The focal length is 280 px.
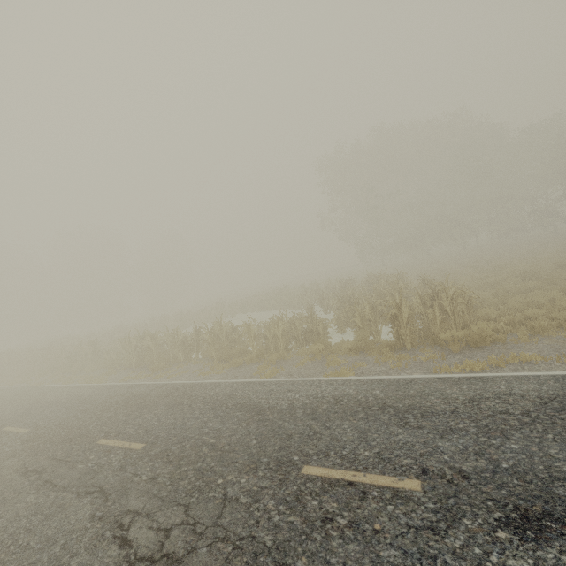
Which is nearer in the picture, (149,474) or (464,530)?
(464,530)

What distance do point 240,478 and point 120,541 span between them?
5.95 feet

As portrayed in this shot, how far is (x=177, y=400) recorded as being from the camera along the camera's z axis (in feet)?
29.5

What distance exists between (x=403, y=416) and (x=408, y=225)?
33704 mm

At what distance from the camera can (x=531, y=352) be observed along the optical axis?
7.26m

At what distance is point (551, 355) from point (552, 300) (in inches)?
190

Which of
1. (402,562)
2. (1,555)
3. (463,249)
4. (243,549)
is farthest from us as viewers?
(463,249)

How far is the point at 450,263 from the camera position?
28453 millimetres

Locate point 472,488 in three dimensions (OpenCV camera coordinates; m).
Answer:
(2.41, 2.62, 3.60)

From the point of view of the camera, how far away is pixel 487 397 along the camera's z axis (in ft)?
18.0

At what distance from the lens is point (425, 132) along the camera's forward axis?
33.2 meters

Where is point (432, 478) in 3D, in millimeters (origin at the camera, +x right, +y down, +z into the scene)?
(2052, 2685, 3896)

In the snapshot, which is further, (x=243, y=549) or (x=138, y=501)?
(x=138, y=501)

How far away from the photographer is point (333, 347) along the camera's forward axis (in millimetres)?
10586

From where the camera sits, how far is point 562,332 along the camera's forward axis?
787cm

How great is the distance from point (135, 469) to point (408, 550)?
516cm

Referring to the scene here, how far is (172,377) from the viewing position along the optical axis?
12.4 m

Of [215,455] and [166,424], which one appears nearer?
[215,455]

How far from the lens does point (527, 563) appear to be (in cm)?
271

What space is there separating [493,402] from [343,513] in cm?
359

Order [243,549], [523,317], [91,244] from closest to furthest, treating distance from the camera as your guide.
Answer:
[243,549]
[523,317]
[91,244]
